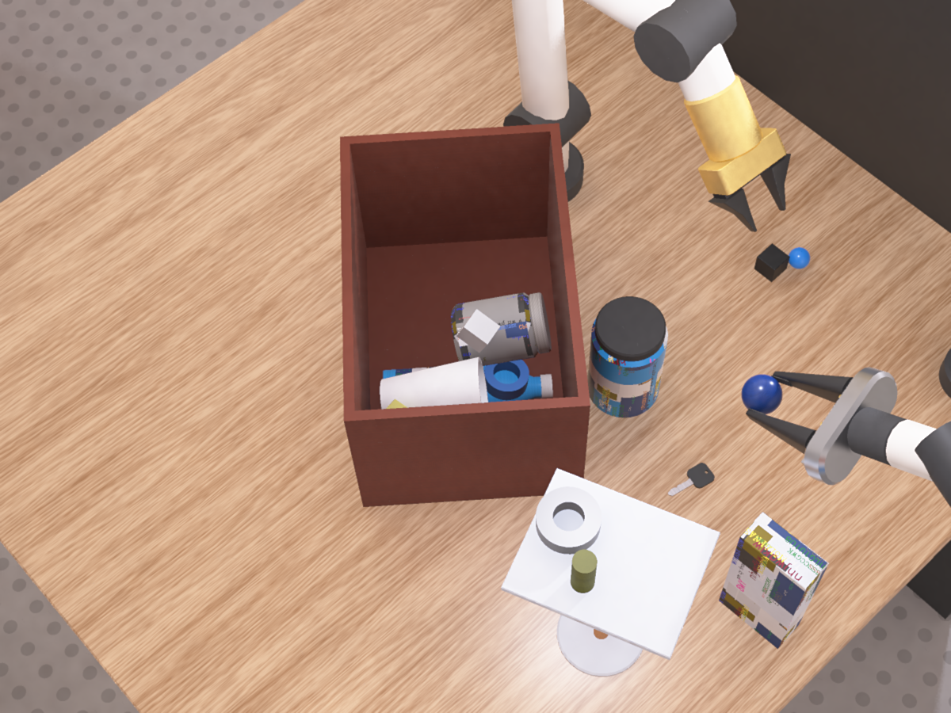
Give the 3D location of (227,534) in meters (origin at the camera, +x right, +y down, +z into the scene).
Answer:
(-0.291, 0.209, 1.707)

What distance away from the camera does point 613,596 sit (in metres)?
1.423

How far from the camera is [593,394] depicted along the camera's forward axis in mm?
1757

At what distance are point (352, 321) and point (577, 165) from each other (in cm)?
47.5

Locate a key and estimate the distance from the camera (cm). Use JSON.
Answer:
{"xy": [695, 478], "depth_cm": 172.4}

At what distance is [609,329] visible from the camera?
5.444 ft

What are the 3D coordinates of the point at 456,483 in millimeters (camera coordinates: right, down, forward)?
(-22, 147, 1679)

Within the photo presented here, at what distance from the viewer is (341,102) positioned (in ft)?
6.661

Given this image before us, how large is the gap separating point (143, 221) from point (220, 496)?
425 mm

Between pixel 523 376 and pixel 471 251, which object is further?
pixel 471 251

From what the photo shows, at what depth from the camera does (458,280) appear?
187.3 cm

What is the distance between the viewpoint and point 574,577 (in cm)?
140.1

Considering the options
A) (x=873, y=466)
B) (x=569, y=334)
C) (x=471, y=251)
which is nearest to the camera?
(x=569, y=334)

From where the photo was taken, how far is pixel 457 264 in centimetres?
188.6

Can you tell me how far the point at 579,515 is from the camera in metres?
1.468

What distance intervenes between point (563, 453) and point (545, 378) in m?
0.144

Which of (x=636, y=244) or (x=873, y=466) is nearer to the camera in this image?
(x=873, y=466)

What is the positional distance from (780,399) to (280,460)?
1.992 feet
